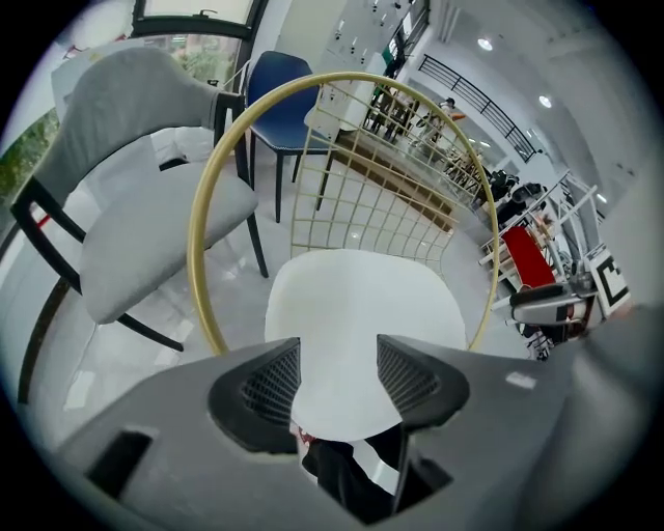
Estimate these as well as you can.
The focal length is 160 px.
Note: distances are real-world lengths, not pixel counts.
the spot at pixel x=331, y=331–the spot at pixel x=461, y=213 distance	2661 mm
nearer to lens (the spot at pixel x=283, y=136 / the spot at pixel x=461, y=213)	The spot at pixel x=283, y=136
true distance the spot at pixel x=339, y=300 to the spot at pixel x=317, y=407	140 mm
